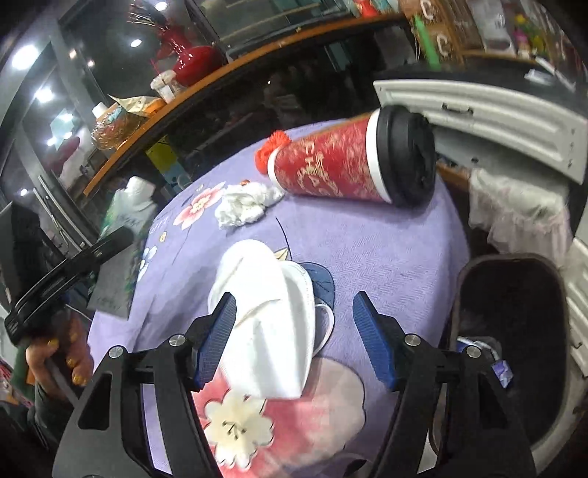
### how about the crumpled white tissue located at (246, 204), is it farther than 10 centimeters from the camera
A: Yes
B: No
A

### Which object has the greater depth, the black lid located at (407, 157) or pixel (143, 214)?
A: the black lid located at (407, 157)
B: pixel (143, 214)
B

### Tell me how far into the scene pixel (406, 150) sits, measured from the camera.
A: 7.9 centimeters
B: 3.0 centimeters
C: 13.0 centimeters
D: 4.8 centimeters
C

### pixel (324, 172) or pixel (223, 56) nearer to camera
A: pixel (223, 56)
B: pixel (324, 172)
B

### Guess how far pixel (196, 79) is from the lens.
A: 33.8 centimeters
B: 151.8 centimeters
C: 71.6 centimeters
C

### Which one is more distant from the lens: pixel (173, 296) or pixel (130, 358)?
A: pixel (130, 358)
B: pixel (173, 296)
B

